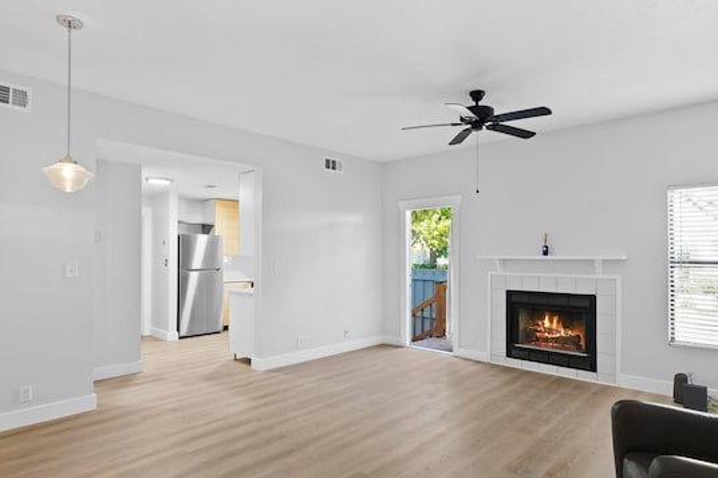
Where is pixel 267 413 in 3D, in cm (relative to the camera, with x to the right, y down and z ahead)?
(-79, 152, 384)

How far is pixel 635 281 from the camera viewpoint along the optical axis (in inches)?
174

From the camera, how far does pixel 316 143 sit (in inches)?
231

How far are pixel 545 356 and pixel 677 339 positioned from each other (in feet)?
4.51

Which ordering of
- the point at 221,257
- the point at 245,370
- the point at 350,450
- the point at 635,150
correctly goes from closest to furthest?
the point at 350,450 < the point at 635,150 < the point at 245,370 < the point at 221,257

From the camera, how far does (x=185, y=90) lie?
4014mm

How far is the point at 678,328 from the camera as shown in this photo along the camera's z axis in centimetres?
411

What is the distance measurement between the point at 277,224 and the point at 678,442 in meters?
4.54

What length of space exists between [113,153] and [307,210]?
2259 millimetres

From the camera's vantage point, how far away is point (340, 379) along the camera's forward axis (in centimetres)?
484

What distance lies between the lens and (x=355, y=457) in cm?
295

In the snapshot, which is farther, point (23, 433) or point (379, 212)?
point (379, 212)

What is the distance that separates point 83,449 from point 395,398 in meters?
2.50

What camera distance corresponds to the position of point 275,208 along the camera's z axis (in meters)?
5.54

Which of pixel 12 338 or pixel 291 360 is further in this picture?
pixel 291 360

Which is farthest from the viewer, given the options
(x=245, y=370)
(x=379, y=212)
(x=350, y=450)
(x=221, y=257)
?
(x=221, y=257)

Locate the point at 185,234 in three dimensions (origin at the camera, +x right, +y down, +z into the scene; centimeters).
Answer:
(-300, -6, 783)

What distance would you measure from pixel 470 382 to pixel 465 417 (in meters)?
1.07

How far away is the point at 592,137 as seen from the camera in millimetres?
4780

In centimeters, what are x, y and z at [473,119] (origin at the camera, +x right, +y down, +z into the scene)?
(98, -102, 373)

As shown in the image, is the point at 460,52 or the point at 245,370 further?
the point at 245,370

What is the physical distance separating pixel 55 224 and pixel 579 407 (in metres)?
4.82

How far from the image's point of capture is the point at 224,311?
8.44 meters
